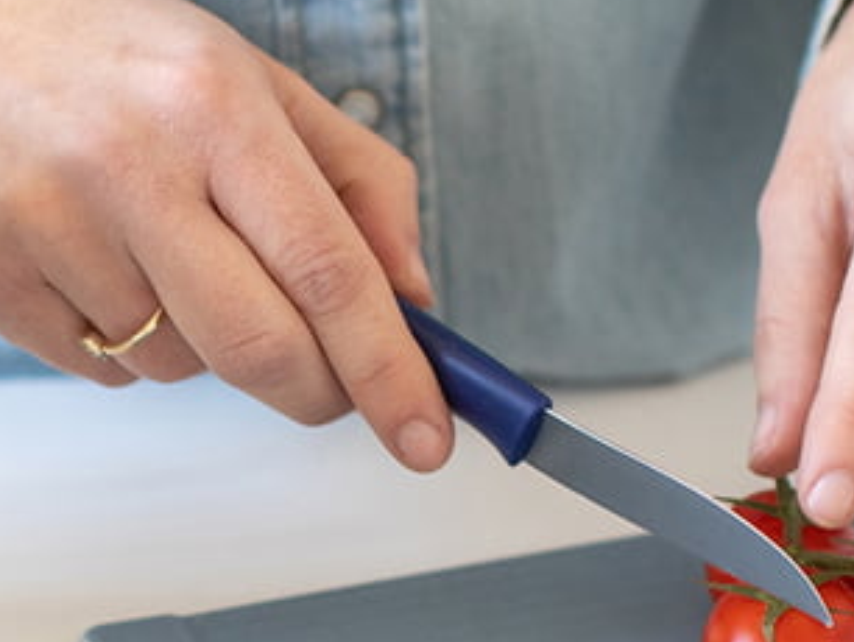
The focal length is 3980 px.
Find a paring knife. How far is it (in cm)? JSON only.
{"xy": [601, 467], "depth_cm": 93.8}
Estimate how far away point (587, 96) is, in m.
1.119
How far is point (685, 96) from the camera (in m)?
1.171
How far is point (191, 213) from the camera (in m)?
0.920
